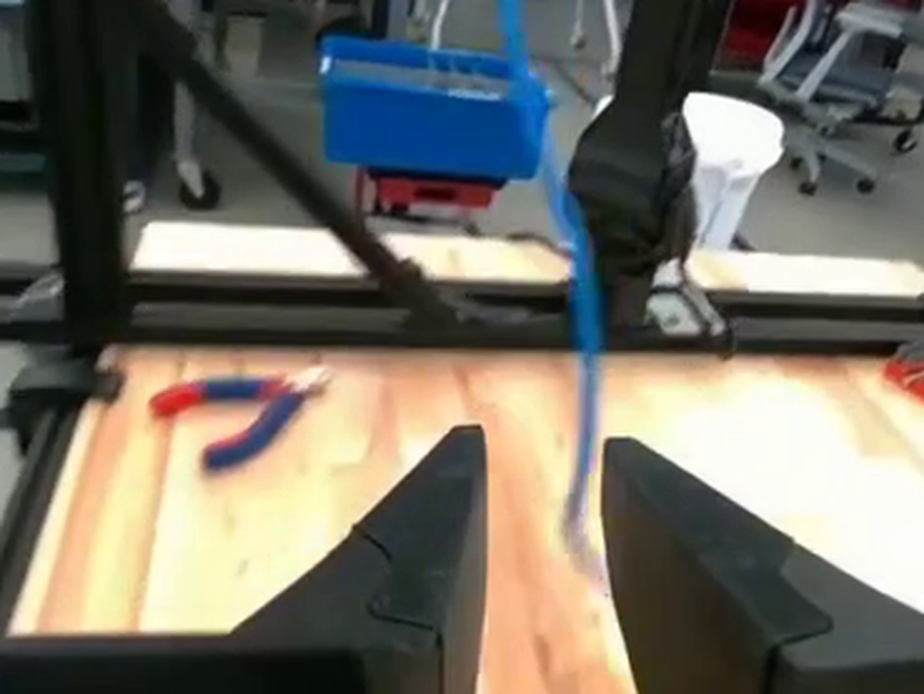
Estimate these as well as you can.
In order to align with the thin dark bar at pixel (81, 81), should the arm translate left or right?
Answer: Going by the photo, left.
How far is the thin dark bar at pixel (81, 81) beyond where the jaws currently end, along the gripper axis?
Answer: Still 351 millimeters.
